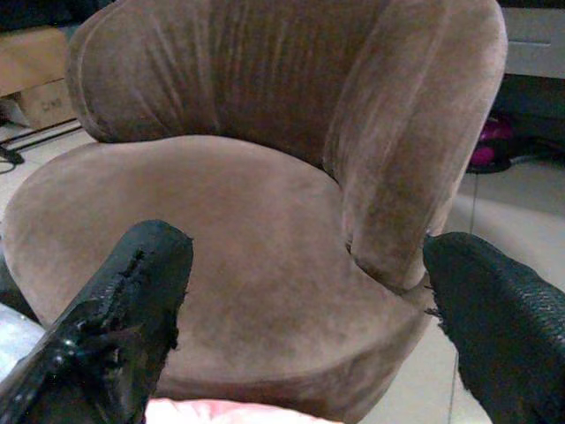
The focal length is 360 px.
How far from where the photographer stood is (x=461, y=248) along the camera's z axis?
89mm

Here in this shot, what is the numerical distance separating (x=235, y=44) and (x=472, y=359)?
79.2 centimetres

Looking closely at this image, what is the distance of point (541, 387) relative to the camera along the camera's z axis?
0.202 feet

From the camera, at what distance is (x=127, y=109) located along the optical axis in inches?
31.36

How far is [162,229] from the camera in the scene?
0.088 m

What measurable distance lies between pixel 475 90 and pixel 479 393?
0.372 metres

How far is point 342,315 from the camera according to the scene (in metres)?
0.422

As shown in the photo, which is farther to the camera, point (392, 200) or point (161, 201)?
point (161, 201)

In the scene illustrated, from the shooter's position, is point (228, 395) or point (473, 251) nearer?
point (473, 251)

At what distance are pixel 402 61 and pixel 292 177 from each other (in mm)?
284

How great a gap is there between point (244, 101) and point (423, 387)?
0.703 m

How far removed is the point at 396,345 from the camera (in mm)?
461

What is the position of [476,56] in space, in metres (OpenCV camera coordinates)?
(0.218, -0.169, 0.397)

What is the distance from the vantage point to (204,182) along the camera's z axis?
61.5 centimetres

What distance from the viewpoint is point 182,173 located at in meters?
0.639

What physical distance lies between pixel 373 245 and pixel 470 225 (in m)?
0.883

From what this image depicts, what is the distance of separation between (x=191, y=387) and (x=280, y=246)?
20.3 centimetres

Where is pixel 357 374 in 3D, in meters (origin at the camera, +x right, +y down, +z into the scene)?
(0.092, 0.201, 0.427)

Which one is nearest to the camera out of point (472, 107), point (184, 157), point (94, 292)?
point (94, 292)

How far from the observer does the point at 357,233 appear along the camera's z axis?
1.491ft

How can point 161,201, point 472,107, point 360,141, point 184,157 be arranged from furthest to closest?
point 184,157
point 161,201
point 360,141
point 472,107

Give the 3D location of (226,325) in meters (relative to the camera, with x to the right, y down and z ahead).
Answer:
(-0.061, 0.132, 0.399)
